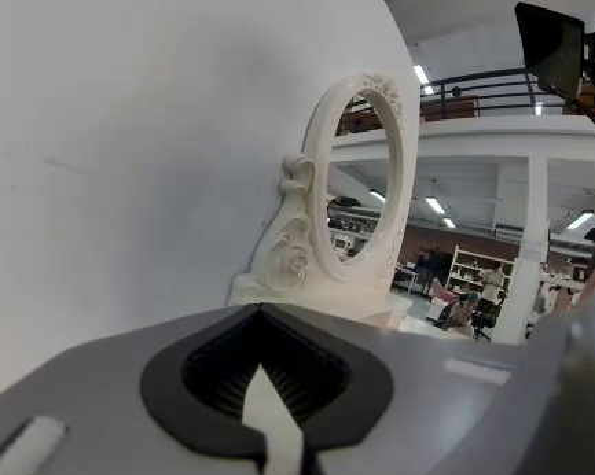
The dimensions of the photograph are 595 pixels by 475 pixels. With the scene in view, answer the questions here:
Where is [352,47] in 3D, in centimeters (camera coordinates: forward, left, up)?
(52.9, -21.5, 62.2)

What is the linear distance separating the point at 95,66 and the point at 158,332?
1.330 feet

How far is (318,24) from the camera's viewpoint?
1.371ft

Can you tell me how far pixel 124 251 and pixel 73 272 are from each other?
0.098 metres

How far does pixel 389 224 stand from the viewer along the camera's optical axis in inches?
31.77

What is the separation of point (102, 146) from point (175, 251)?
0.222m

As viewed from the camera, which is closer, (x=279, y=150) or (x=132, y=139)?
(x=132, y=139)

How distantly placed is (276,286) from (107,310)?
346 mm

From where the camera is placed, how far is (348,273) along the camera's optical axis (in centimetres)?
64.5

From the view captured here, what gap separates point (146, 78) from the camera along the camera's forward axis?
0.732 feet

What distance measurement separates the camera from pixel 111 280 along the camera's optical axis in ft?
0.893

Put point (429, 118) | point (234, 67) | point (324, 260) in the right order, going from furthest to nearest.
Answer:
point (429, 118) > point (324, 260) > point (234, 67)

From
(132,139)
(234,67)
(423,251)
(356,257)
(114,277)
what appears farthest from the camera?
(423,251)

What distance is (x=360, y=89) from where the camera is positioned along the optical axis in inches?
20.29

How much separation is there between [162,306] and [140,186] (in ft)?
0.762

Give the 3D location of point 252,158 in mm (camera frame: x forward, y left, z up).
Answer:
(398, 91, 162)

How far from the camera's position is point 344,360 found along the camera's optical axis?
7.0cm

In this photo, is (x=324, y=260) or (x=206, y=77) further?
(x=324, y=260)

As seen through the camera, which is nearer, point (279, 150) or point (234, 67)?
point (234, 67)

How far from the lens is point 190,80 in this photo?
0.272 metres

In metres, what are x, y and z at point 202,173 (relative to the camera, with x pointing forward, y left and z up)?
(0.338, 0.171, 0.114)

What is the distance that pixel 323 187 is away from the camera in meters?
0.481

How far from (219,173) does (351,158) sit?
3596 millimetres
